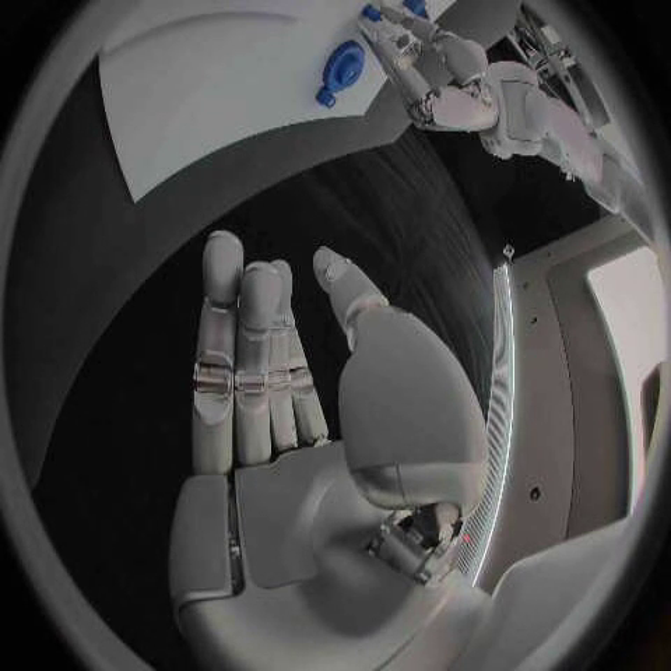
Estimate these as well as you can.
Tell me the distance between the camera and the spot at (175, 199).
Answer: 14.5 cm
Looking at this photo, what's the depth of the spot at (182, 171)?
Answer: 12.6 cm
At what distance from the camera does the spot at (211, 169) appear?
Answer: 15.9 cm
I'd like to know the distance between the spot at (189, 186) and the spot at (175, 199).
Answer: 1.9 cm
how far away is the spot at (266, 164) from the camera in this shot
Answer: 23.3 cm
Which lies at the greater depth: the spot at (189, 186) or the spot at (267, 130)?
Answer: the spot at (267, 130)
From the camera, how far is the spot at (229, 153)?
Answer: 16.0 cm
